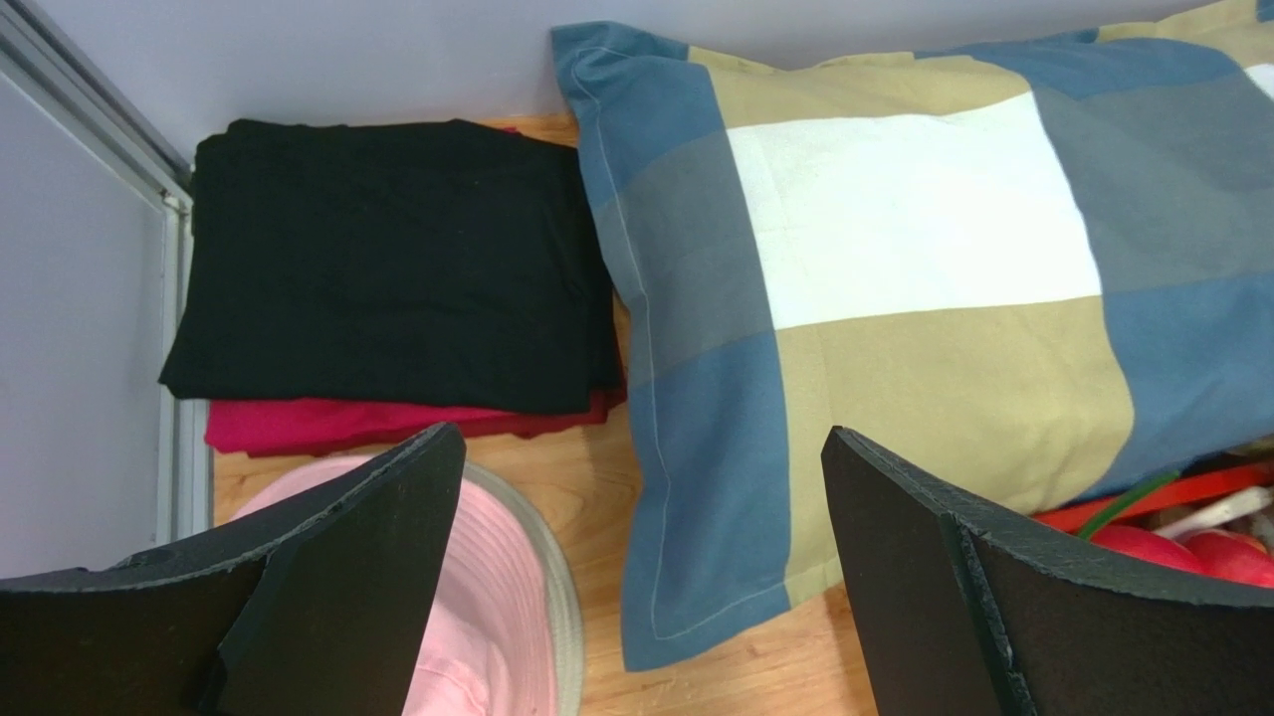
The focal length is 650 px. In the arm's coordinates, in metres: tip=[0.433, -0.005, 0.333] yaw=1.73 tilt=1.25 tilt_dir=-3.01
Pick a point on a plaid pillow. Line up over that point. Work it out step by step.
Plaid pillow: at (898, 269)
Going straight down, the gripper lands at: (603, 557)
Error right in the image ≈ 0.156 m
Error up in the image ≈ 0.145 m
Image right, in the arm's axes = (cos(yaw), sin(yaw)) = (cos(1.73), sin(1.73)) = (-0.159, 0.987)
Image up, in the arm's axes = (-sin(yaw), cos(yaw)) = (-0.987, -0.159)
Move = error right · image right + error up · image up = 0.156 · (-0.159, 0.987) + 0.145 · (-0.987, -0.159) = (-0.168, 0.131) m
Goal = tip + move = (0.433, -0.005) + (-0.168, 0.131) = (0.265, 0.126) m
Distance to move = √((-0.168)² + 0.131²) = 0.213 m
Lined up before the move (within 0.02 m)? 0.213 ≥ 0.02, so no
